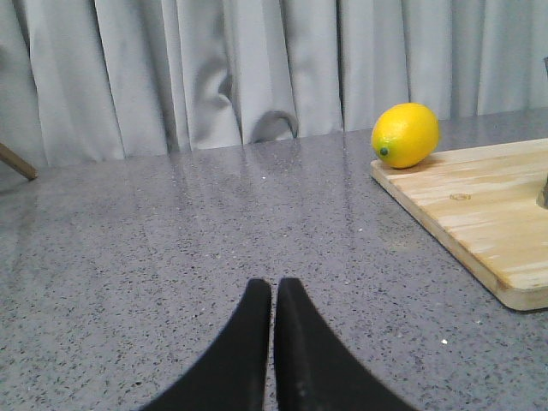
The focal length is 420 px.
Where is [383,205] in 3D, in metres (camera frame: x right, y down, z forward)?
(0.109, 0.018, 0.423)

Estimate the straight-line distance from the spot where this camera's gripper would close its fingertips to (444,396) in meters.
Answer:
0.137

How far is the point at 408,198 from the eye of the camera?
392mm

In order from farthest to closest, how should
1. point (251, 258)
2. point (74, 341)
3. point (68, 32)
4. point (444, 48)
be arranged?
point (444, 48) > point (68, 32) > point (251, 258) > point (74, 341)

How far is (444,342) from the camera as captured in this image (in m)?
0.238

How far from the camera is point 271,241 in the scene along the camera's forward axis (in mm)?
378

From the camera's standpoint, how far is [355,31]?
2.259ft

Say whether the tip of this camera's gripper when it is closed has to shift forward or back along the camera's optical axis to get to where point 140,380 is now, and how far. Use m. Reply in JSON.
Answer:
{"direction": "forward", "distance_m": 0.120}

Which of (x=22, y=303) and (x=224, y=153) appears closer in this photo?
(x=22, y=303)

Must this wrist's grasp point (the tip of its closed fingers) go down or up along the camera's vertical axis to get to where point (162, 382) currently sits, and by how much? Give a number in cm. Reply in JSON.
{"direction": "down", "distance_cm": 7.3}

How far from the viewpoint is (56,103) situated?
67.8cm

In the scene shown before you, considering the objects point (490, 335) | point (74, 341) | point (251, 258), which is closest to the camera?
point (490, 335)

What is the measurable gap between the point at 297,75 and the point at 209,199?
0.329 m

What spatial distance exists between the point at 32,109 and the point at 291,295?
0.723 metres

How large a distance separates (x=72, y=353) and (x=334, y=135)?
55.4cm

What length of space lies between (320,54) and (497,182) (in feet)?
1.292

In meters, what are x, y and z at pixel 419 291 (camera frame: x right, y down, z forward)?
(0.096, 0.069, 0.283)

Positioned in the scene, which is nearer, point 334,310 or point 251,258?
point 334,310

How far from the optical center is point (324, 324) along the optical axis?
3.53 inches

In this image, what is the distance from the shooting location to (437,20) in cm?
69.3

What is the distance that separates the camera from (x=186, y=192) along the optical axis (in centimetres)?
53.0

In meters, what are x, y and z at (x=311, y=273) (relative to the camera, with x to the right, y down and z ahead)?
(0.028, 0.065, 0.319)

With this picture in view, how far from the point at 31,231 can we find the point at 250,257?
267 millimetres

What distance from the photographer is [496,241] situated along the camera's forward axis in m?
0.298

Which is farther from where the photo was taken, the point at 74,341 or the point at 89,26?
the point at 89,26

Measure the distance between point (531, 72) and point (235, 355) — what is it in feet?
2.820

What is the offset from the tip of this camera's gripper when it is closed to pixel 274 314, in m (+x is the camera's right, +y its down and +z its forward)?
(0.000, 0.021, 0.065)
